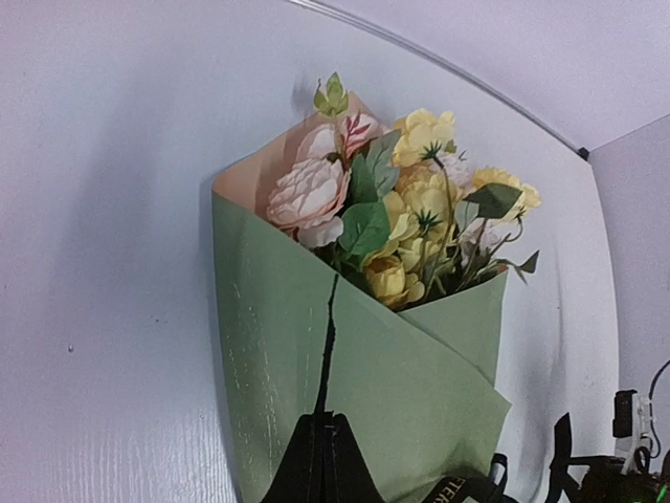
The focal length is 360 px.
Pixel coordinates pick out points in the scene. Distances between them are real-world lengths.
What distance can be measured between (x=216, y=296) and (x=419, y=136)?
0.184 meters

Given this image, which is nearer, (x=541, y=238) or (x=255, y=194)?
(x=255, y=194)

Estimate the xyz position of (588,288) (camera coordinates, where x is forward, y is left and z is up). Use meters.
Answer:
(0.454, -0.412, -0.068)

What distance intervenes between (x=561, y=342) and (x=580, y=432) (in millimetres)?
153

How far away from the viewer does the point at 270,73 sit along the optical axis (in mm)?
292

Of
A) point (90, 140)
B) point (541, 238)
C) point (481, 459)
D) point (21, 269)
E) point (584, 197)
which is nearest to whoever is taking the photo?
point (21, 269)

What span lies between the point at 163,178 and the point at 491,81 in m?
0.491

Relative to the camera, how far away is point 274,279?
0.207m

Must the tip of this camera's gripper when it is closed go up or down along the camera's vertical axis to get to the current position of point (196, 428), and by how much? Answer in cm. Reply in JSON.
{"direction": "down", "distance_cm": 6.5}

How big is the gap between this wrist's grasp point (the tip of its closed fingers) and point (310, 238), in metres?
0.133

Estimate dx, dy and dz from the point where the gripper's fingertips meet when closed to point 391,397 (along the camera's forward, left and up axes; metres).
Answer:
(0.118, -0.041, -0.045)

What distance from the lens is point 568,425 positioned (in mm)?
317

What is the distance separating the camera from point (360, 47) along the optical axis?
35.3cm

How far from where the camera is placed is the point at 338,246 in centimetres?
22.4

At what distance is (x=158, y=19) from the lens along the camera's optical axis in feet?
0.843

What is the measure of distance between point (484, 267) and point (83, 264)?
29.0 centimetres

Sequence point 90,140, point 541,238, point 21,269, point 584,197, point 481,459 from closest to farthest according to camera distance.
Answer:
point 21,269 < point 90,140 < point 481,459 < point 541,238 < point 584,197

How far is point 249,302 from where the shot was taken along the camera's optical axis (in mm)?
205

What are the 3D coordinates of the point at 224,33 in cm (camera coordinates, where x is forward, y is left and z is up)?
(28.3, 9.5, 19.7)

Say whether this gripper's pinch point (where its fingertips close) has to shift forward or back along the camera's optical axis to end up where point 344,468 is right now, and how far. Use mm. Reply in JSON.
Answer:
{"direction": "back", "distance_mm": 29}

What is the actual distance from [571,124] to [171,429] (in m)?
0.749

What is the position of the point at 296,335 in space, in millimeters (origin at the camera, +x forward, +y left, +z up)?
(204, 17, -53)

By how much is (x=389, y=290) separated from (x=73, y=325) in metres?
0.209

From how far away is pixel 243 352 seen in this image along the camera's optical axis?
20.0 centimetres

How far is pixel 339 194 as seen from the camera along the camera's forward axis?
0.217m

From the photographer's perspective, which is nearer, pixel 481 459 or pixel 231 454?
pixel 231 454
